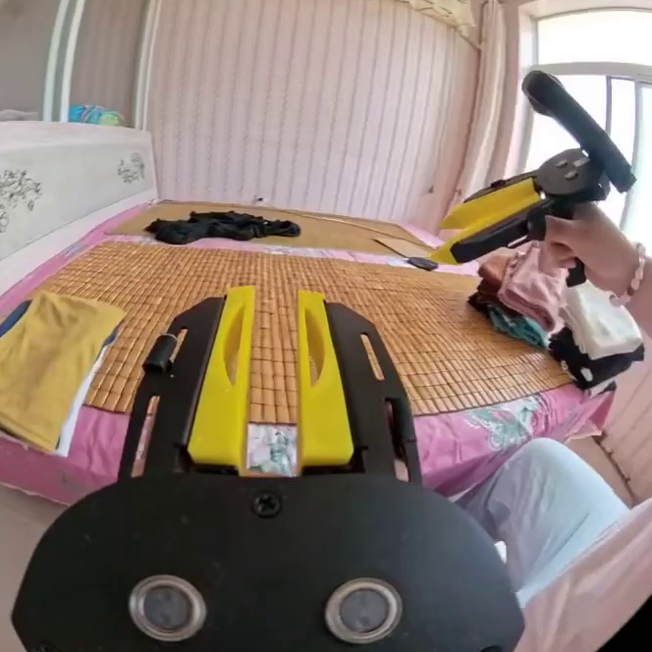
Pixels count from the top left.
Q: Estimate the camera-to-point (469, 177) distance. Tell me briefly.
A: Depth: 2.54 m.
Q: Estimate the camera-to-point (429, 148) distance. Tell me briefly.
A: I'd estimate 2.47 m.
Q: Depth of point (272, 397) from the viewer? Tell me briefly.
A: 0.64 m or so.
